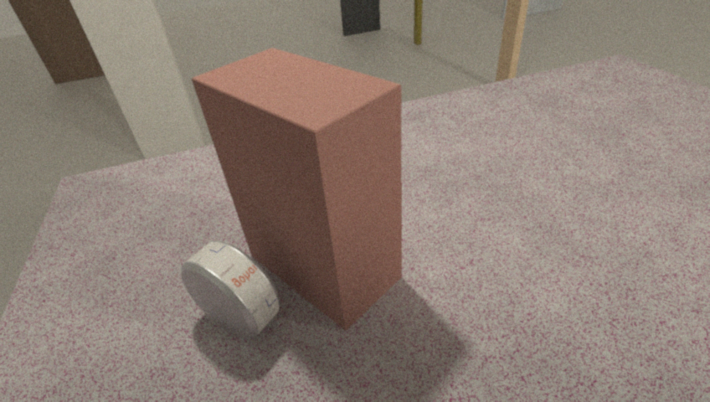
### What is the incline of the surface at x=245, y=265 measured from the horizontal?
Approximately 33°

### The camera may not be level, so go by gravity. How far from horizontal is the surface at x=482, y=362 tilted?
Approximately 0°

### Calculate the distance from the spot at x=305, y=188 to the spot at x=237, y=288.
Approximately 9.9 centimeters

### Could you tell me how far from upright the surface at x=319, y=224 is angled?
Approximately 0°

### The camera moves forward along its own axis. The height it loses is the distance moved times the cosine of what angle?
Approximately 51°

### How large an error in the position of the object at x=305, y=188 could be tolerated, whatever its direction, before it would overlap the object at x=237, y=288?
Approximately 2.9 centimeters

